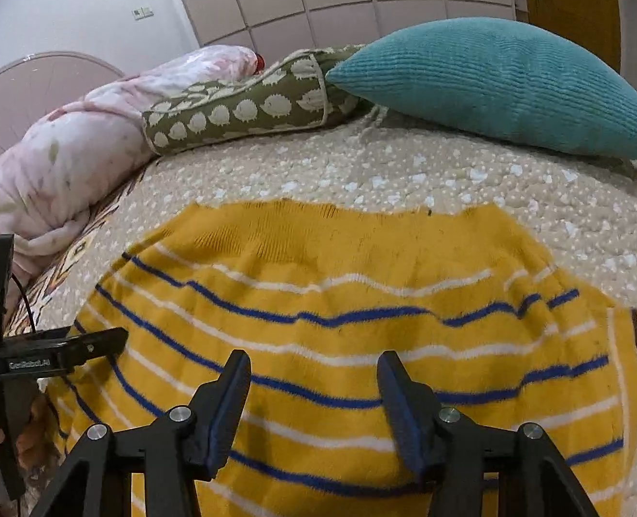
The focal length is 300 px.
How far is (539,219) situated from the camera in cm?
19.4

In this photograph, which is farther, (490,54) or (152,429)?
(490,54)

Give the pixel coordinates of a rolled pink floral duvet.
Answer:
(53,174)

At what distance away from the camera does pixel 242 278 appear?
18.9 cm

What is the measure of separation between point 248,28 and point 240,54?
1.032 metres

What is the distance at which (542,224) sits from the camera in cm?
19.1

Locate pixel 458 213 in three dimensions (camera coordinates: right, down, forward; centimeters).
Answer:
(9.3, -3.1, 18.2)

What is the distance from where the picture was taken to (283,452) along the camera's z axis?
10.8 cm

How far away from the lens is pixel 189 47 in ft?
5.162

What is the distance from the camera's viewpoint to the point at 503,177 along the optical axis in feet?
0.745

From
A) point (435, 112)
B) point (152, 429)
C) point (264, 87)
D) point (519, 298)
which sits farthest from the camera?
point (264, 87)

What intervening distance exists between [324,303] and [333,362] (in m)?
0.033

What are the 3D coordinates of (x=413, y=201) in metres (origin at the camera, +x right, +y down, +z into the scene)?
(0.082, -0.049, 0.244)

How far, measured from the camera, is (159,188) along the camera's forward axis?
0.415 m

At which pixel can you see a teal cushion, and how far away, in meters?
(500, 87), 0.220 meters

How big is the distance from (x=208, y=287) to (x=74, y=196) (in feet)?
1.520

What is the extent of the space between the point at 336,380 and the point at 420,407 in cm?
5.6

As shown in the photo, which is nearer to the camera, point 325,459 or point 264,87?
point 325,459

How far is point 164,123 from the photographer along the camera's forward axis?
44.2 centimetres
